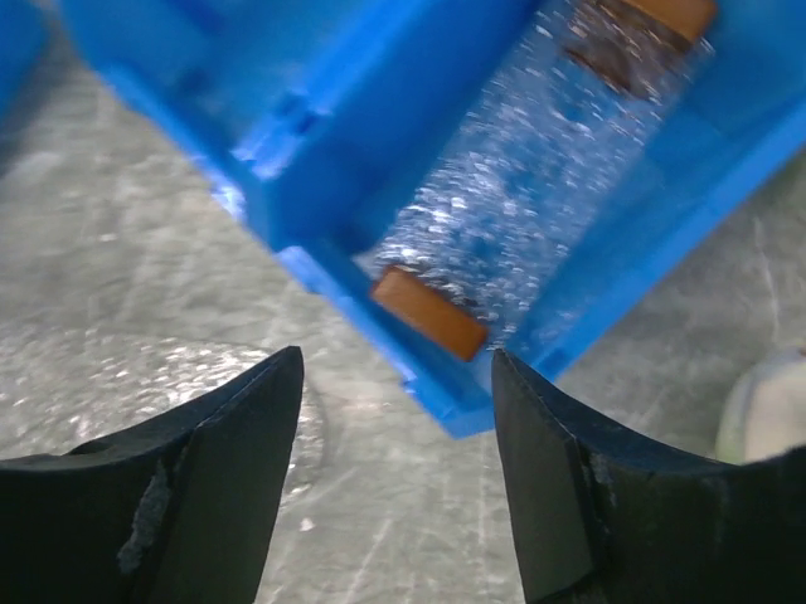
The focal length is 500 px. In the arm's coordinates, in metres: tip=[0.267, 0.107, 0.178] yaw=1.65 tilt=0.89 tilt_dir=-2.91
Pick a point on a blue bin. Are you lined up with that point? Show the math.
Blue bin: pixel (315, 110)
Going straight down, the gripper lands at: (435, 338)
Gap right in the picture ≈ -0.045 m
Gap up in the picture ≈ 0.097 m
Picture right, in the arm's axes = (cos(yaw), sin(yaw)) = (cos(1.65), sin(1.65)) = (-0.079, 0.997)
Picture up, in the arm's axes = (-sin(yaw), cos(yaw)) = (-0.997, -0.079)
Move = gap right × picture right + gap up × picture up = -0.045 × (-0.079, 0.997) + 0.097 × (-0.997, -0.079) = (-0.093, -0.053) m
Target = tip + move = (0.267, 0.107) + (-0.093, -0.053) = (0.174, 0.054) m
Distance to move = √((-0.093)² + (-0.053)²) = 0.107 m
Lined up (within 0.02 m)? 0.107 ≥ 0.02, so no
